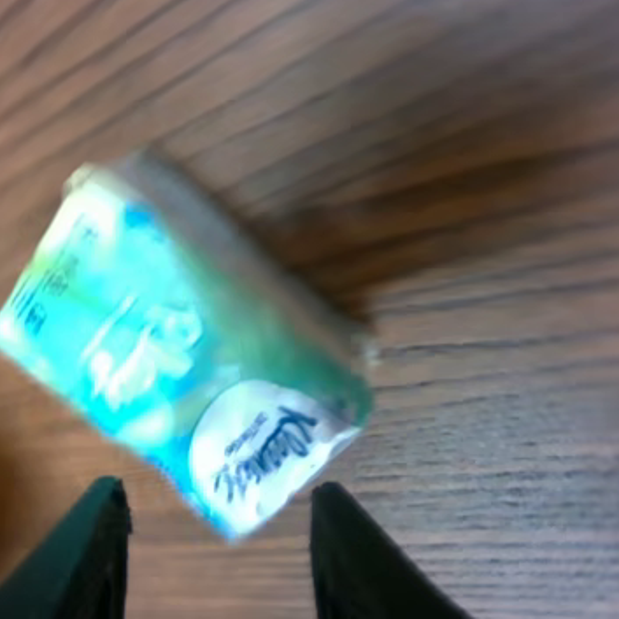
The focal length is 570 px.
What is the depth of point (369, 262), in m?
0.122
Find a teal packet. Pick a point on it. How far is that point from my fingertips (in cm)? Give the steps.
Where the fingertips would meet: pixel (232, 509), depth ≈ 9.5 cm
Teal packet: pixel (158, 323), depth ≈ 10.1 cm
Ahead = object depth - fingertip depth = 10.1 - 9.5 = 0.6 cm
Right of the fingertips ≈ -1.3 cm
Down from the fingertips ≈ -3.1 cm
Distance = sqrt(ahead^2 + right^2 + down^2) = sqrt(0.6^2 + (-1.3)^2 + (-3.1)^2) = 3.4 cm
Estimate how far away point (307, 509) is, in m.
0.150
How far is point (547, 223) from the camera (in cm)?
10.8
